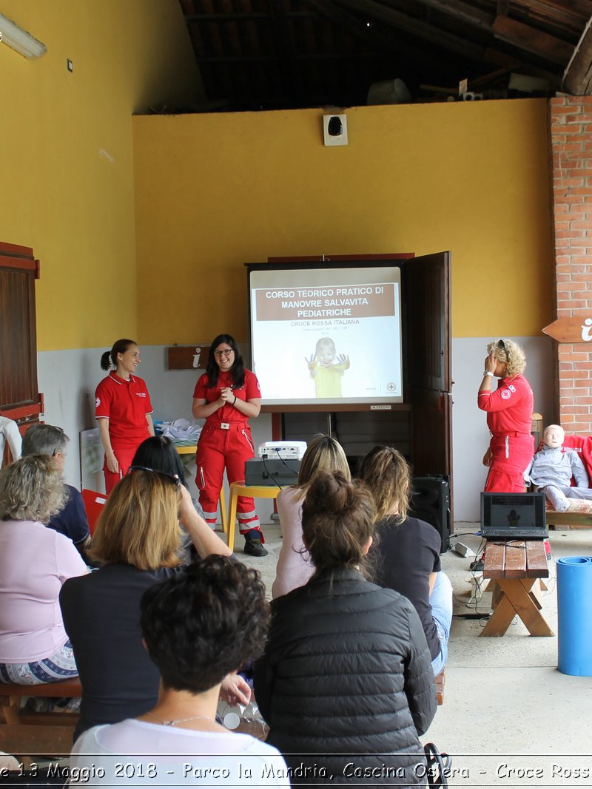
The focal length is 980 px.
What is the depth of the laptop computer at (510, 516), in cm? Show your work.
Edge pixels: (481, 516), (546, 516)
Real size ≈ 35.4 cm
Size in the image = 546 - 481 = 65 px
Distance = focal length · real size / size in the image = 980 · 35.4 / 65 = 533.7 cm
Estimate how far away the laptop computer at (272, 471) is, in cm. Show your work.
Edge pixels: (244, 471), (298, 473)
Real size ≈ 38.5 cm
Size in the image = √((298 - 244)² + (473 - 471)²) = 54 px
Distance = focal length · real size / size in the image = 980 · 38.5 / 54 = 698.7 cm
